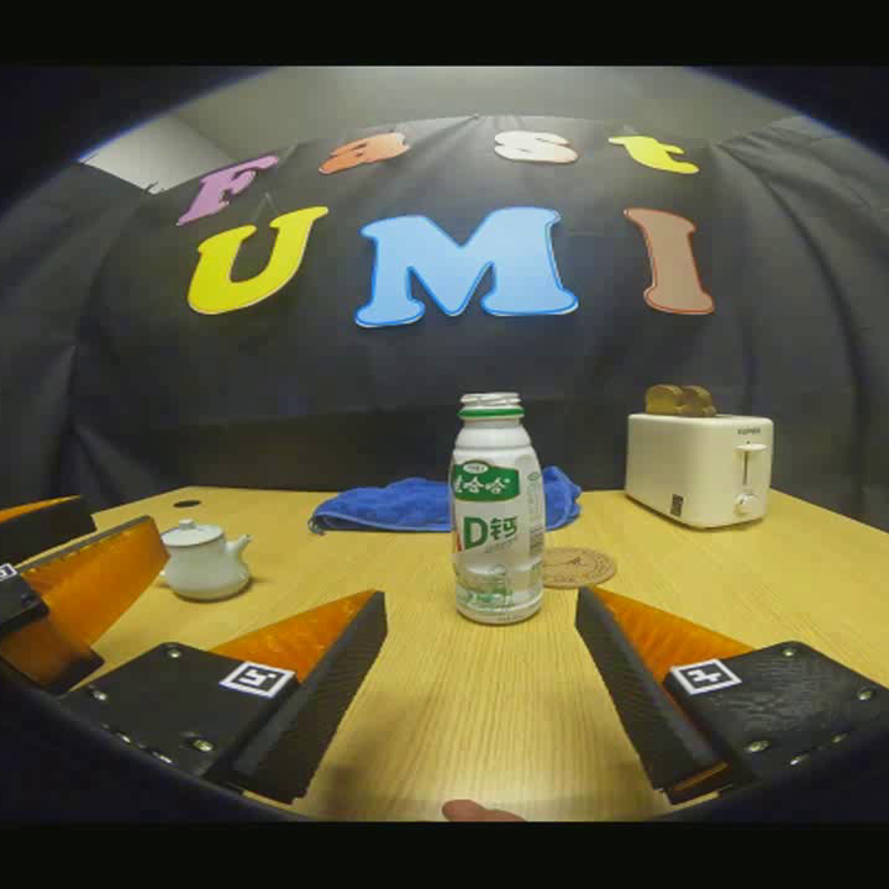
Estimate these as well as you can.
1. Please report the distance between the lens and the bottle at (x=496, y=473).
It's about 228 mm away.
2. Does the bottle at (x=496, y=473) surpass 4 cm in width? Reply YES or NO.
YES
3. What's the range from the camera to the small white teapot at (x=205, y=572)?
252 mm from the camera.
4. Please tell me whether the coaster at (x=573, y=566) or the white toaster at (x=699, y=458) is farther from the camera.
Farther: the white toaster
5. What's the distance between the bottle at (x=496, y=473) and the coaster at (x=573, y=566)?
Best guess: 158 mm.
